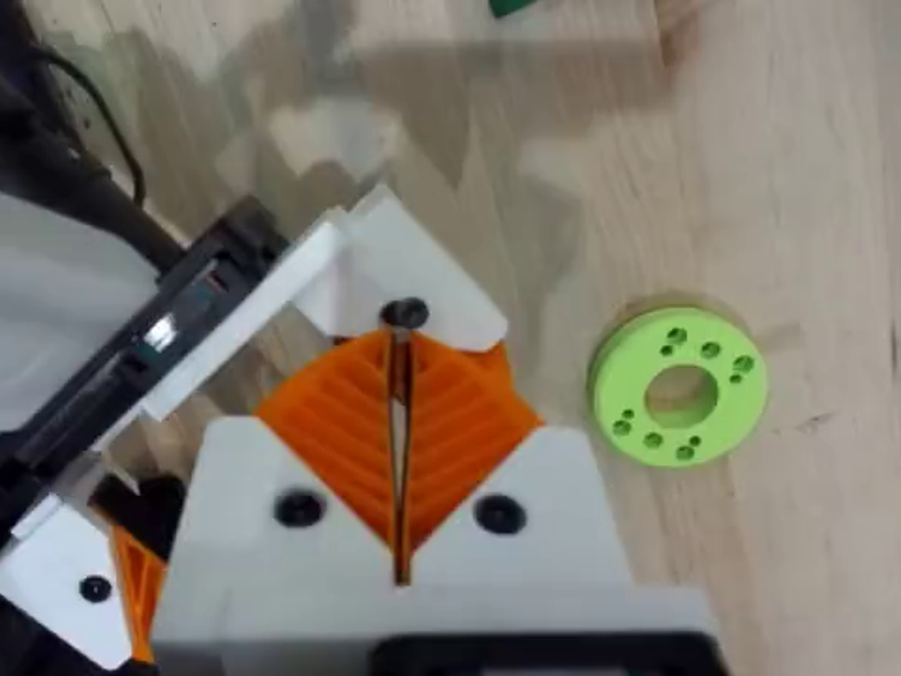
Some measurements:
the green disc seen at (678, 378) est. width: 0.09 meters.
